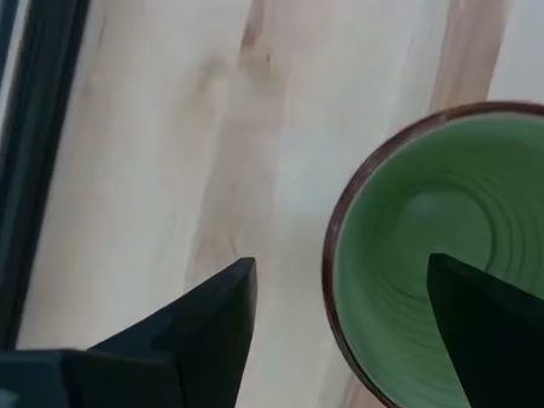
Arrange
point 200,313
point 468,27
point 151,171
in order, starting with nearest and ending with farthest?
point 200,313, point 468,27, point 151,171

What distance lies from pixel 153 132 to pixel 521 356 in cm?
20.7

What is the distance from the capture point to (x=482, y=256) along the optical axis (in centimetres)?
17.7

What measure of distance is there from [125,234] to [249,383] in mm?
108

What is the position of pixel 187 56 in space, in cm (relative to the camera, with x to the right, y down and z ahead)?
(-4.6, -8.2, 22.2)

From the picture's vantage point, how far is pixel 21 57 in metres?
0.229

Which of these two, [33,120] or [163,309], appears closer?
[163,309]

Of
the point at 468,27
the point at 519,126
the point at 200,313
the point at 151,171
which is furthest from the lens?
the point at 151,171

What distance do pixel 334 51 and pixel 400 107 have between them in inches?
1.78

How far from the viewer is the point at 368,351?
0.340ft

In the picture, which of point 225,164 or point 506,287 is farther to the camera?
point 225,164

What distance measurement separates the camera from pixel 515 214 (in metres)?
0.149

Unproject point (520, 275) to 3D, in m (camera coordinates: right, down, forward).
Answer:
(0.101, 0.029, 0.151)

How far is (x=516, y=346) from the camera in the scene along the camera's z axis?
0.066m

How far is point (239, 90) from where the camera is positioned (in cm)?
21.6

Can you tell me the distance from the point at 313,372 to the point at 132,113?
17.5 cm

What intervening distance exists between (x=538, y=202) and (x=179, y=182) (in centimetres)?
17.3

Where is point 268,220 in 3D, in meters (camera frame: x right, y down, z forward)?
(-0.001, 0.009, 0.213)

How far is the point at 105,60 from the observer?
0.233m

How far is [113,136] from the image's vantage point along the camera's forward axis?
0.232m

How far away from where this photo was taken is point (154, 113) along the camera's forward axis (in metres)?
0.227

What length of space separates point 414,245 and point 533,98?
0.094 meters
